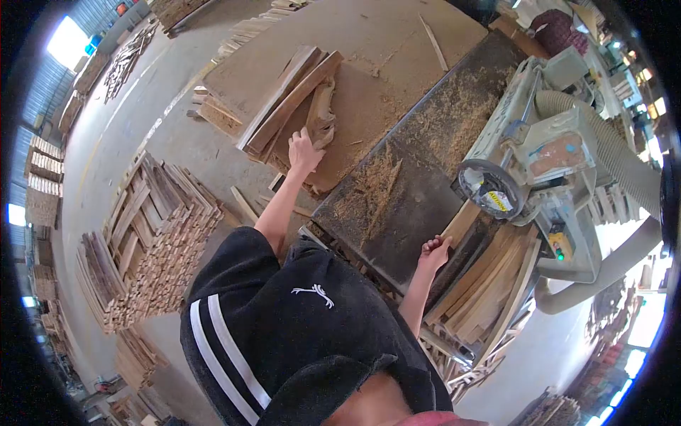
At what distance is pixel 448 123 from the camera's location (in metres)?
0.68

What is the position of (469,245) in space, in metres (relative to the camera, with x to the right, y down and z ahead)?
(0.394, 0.128, 0.601)

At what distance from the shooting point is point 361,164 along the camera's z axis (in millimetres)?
663

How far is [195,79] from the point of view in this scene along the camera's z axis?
4.620 ft

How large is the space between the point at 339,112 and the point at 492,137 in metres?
0.50

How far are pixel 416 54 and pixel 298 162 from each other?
0.71 metres

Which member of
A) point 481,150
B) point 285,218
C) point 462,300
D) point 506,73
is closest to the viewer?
point 285,218

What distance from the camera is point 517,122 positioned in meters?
0.47

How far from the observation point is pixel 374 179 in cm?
65.4

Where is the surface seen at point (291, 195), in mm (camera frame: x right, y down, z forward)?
(-125, -20, 495)

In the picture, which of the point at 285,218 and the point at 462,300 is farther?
the point at 462,300

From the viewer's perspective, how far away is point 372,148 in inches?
26.57

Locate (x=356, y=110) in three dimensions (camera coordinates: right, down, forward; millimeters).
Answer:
(39, -321, 693)

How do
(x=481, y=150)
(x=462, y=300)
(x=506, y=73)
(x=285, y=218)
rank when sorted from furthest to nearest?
1. (x=506, y=73)
2. (x=462, y=300)
3. (x=481, y=150)
4. (x=285, y=218)

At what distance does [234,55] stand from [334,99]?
55.1cm

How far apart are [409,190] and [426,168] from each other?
9.4cm

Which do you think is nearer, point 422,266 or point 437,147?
point 422,266

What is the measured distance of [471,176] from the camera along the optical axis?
586 mm

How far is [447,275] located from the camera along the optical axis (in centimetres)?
59.4

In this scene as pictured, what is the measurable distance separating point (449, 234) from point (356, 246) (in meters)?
0.29

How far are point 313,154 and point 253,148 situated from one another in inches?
7.35

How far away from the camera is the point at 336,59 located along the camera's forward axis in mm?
671

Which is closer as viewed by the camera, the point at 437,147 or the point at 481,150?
the point at 481,150
